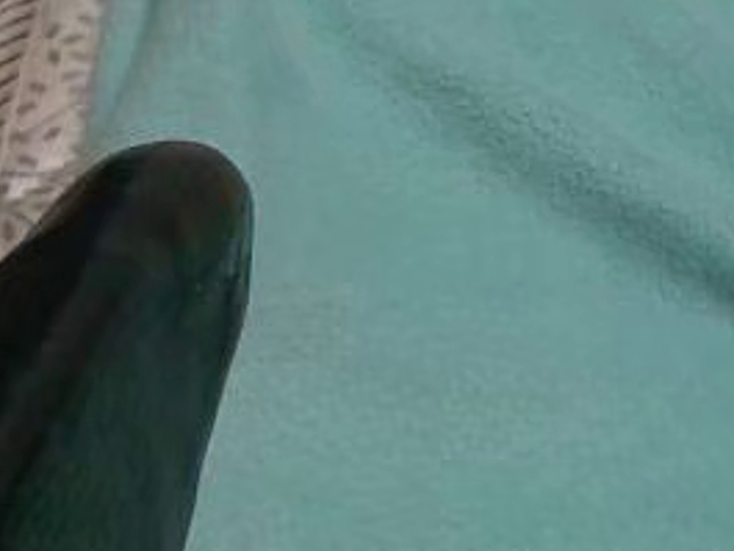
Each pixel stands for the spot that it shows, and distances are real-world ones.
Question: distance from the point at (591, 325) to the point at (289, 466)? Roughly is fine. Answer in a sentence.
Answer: The 3D distance between the point at (591, 325) and the point at (289, 466) comes to 0.08m.

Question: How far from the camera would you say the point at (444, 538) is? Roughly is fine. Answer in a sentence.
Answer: From where the picture was taken, the point at (444, 538) is about 0.25m away.

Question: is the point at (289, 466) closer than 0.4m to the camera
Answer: Yes

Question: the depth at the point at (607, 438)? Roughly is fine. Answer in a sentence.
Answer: The point at (607, 438) is at a depth of 0.27m.

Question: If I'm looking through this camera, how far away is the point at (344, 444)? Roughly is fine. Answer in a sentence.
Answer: The depth of the point at (344, 444) is 0.25m.

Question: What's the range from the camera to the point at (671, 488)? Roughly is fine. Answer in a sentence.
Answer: Seen from the camera, the point at (671, 488) lies at a depth of 0.26m.

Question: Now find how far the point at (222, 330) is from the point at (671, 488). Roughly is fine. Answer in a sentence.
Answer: The vector from the point at (671, 488) to the point at (222, 330) has a length of 0.19m.

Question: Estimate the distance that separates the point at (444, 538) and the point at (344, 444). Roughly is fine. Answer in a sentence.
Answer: The vector from the point at (444, 538) to the point at (344, 444) has a length of 0.03m.

